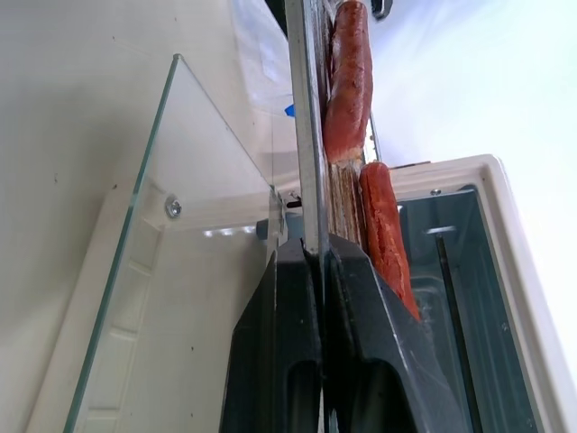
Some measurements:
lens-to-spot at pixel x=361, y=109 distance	11.9 cm
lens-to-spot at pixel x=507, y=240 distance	22.0 cm
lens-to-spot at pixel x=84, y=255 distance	18.1 cm
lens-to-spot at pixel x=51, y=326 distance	15.9 cm
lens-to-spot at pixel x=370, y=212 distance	14.7 cm
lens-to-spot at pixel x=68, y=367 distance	16.1 cm
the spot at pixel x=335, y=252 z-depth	7.6 cm
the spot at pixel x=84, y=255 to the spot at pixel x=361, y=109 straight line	15.3 cm
